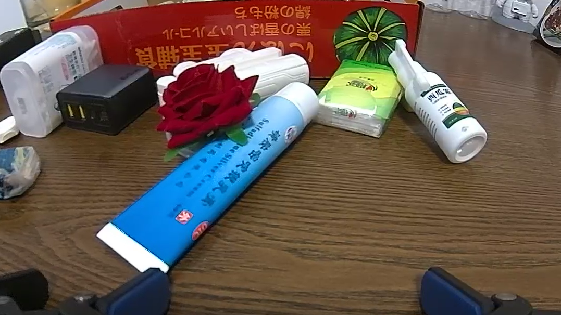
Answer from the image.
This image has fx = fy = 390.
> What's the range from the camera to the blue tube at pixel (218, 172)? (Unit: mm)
The depth is 191 mm.
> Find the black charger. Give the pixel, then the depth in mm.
(106, 107), 239 mm
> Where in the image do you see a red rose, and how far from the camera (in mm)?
(205, 102), 195 mm
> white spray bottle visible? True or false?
true
